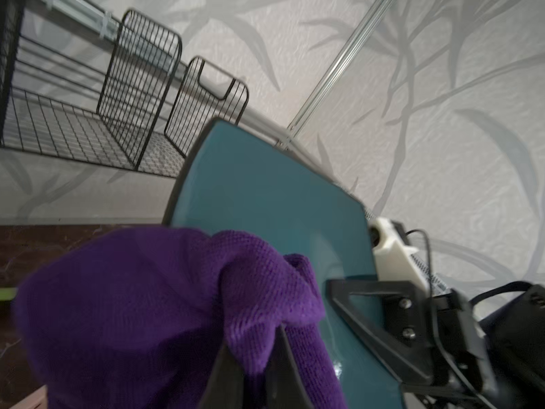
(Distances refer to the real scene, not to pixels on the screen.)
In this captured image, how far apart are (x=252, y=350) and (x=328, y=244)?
0.132 metres

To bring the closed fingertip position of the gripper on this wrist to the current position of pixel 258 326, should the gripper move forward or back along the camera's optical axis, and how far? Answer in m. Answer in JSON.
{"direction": "back", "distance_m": 0.029}

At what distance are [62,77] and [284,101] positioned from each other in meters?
0.531

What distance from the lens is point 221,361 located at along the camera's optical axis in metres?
0.068

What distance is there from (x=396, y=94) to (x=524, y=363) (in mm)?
624

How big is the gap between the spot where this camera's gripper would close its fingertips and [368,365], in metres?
0.114

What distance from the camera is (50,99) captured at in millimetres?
346

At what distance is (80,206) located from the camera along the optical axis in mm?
494

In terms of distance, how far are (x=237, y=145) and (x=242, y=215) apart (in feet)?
0.150

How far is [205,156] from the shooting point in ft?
0.437

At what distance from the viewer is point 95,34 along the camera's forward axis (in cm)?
32.3

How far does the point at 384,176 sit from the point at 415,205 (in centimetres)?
10.3

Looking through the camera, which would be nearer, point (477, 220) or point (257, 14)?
point (257, 14)

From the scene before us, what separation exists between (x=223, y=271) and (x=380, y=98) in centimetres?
74.1

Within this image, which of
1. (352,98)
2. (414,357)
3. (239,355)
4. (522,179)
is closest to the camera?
(239,355)

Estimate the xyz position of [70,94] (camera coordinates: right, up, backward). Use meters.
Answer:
(-0.336, 0.170, -0.352)

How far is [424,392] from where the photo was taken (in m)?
0.166

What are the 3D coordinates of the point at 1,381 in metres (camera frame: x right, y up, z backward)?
(-0.349, -0.213, -0.266)

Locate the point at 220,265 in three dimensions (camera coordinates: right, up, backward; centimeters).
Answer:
(-1.8, -2.0, -7.7)

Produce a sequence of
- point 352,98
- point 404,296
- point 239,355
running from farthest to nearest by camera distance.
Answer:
point 352,98
point 404,296
point 239,355

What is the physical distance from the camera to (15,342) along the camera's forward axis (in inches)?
11.68

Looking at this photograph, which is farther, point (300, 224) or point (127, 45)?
point (127, 45)

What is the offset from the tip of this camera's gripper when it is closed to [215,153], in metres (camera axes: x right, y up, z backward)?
(-0.028, 0.079, -0.044)

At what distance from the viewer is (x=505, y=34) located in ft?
1.793

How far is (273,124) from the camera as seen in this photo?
697mm

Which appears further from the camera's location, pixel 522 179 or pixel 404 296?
pixel 522 179

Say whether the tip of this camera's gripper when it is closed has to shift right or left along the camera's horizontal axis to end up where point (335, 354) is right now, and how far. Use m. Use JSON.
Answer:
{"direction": "right", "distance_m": 0.047}
